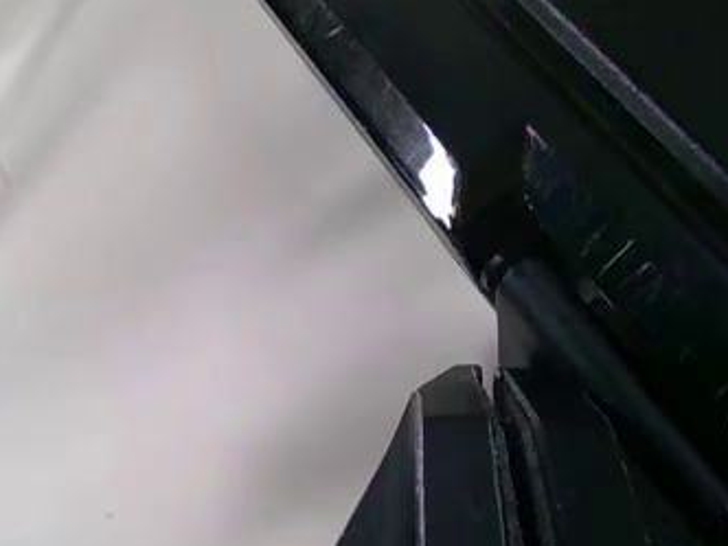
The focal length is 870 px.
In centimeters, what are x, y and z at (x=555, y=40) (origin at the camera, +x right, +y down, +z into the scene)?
(2.1, -2.5, 9.5)

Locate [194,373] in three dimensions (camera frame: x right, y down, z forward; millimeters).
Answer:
(-27, 16, 137)

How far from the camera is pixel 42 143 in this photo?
0.170 metres

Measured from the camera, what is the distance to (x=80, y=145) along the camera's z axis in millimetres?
166

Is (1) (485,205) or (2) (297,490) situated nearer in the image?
(1) (485,205)

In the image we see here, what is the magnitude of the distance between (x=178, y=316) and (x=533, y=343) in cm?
7.3

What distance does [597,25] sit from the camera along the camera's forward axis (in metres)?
0.094

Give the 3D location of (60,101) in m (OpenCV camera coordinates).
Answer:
(-0.059, -0.033, 0.173)

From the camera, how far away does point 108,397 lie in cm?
14.1

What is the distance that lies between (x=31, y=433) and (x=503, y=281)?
0.094m

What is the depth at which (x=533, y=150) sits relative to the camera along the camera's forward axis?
92mm

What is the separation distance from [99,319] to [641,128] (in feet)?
0.320

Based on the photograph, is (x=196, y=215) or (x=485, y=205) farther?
(x=196, y=215)

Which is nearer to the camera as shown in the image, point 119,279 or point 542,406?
point 542,406

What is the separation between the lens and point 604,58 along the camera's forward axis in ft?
0.303

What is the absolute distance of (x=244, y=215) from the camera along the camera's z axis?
144mm

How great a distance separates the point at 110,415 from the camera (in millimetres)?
140

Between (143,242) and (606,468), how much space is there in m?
0.102

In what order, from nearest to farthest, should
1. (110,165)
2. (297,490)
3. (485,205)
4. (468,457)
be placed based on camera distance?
(468,457), (485,205), (297,490), (110,165)

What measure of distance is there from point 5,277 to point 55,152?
26mm

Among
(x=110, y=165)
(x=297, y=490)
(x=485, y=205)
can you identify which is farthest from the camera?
(x=110, y=165)

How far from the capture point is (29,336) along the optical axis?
6.02 inches
